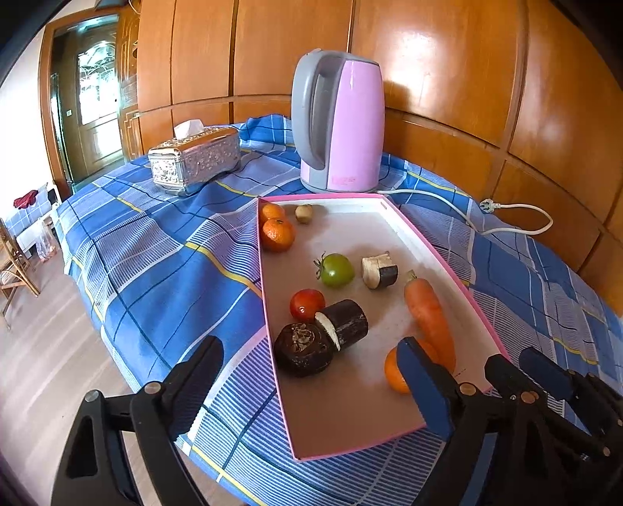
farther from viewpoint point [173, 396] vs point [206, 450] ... point [206, 450]
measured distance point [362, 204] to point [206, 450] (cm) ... 35
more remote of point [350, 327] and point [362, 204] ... point [362, 204]
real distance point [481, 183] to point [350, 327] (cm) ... 50
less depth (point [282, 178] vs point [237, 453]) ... point [237, 453]
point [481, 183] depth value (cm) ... 41
